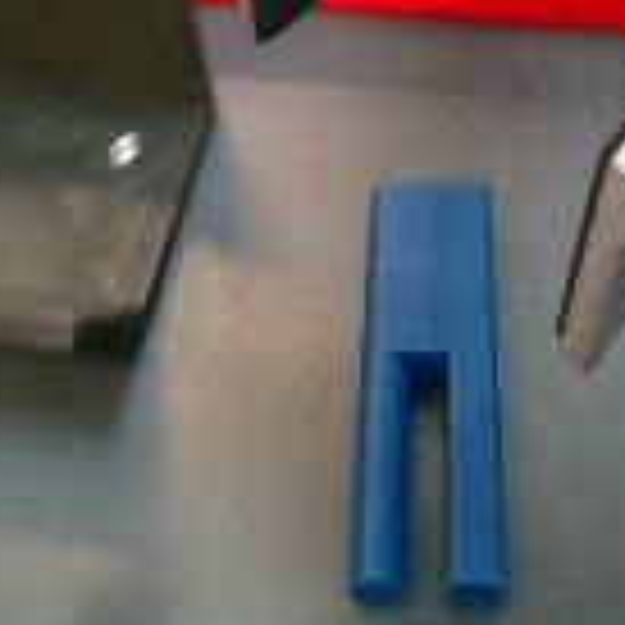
### How much distance separates the camera from the dark floor at [426, 385]? Report lengths in centimetres.
21.1

### I want the one farther from the camera, pixel [253, 463] or pixel [581, 29].
pixel [581, 29]

### Depth of pixel [111, 234] from the viewer? Report lengths in centimetres.
24.8

### Distance from camera to pixel [385, 399]: does it exceed 10 cm? Write 1 for yes and 0 for no.
1

